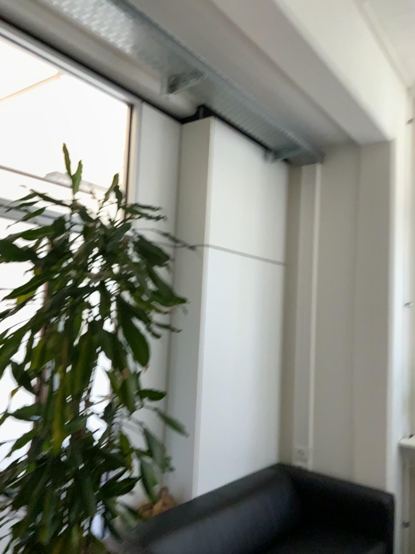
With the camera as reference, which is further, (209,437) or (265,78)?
(209,437)

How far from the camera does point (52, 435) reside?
152 cm

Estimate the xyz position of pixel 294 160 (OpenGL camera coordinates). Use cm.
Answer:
(69, 87, -363)

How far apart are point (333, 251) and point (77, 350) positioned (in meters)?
2.42

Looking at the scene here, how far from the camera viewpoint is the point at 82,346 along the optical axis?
5.03ft

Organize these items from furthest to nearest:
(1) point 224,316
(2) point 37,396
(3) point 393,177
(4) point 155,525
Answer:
(3) point 393,177 → (1) point 224,316 → (4) point 155,525 → (2) point 37,396

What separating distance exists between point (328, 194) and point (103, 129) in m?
2.18

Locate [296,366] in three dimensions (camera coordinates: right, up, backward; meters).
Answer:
(0.69, -0.73, -3.55)

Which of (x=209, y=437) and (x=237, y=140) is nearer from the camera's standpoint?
(x=209, y=437)

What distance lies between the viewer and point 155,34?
2227 millimetres

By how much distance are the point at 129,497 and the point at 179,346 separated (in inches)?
34.5

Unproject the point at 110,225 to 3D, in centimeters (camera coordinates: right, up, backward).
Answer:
(-38, 18, -185)

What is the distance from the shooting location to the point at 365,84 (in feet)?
9.68

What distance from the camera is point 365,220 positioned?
3.36 meters

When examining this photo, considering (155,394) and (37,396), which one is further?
(37,396)

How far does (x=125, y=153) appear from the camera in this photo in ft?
9.05

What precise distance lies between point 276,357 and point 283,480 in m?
0.88

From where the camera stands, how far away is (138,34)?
221 cm

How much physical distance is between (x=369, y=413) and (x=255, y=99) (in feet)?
7.31

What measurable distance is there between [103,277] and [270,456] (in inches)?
95.1

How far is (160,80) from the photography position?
2553 millimetres

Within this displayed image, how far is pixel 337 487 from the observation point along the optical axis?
300 centimetres

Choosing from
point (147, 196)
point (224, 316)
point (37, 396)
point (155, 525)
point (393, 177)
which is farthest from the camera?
point (393, 177)
